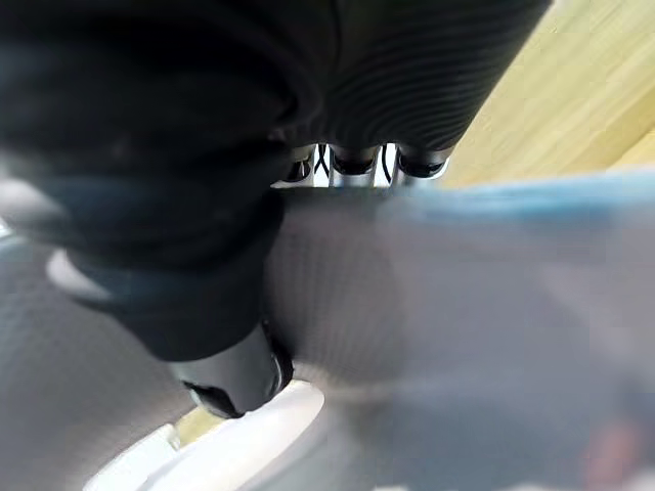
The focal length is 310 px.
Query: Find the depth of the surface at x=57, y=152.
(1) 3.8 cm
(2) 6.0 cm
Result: 1
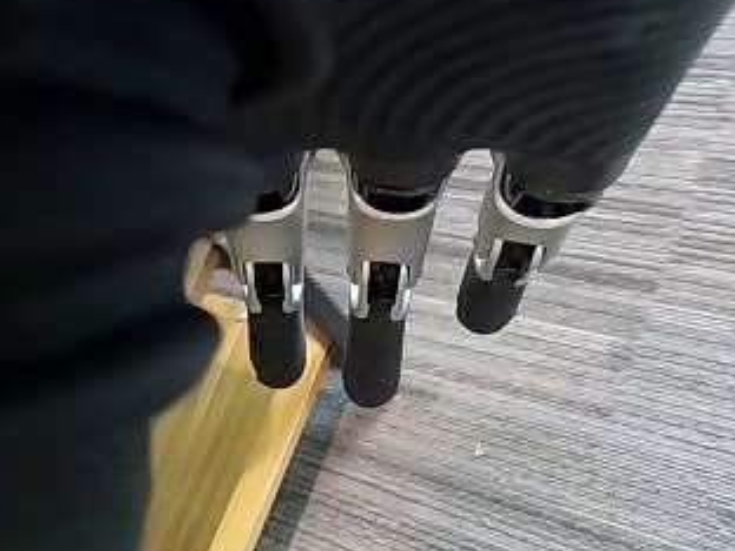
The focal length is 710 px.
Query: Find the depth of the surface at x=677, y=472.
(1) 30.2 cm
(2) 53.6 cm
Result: 2
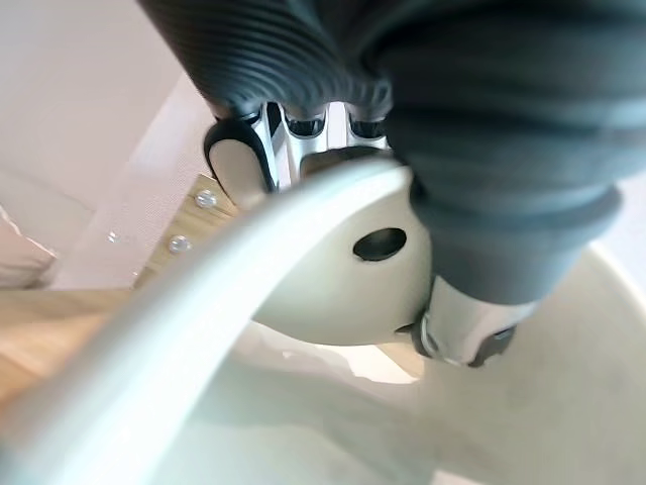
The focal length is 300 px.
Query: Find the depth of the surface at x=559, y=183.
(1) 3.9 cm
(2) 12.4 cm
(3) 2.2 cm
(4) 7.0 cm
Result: 1
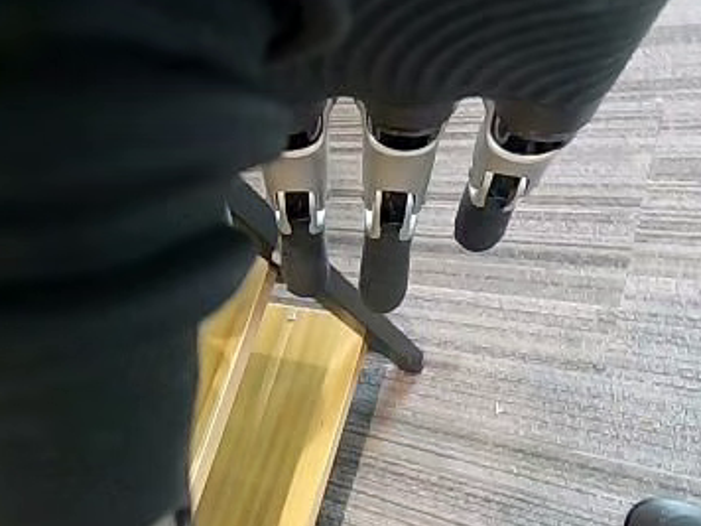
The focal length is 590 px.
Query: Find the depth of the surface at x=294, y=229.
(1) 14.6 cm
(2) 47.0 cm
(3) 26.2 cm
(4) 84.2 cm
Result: 1
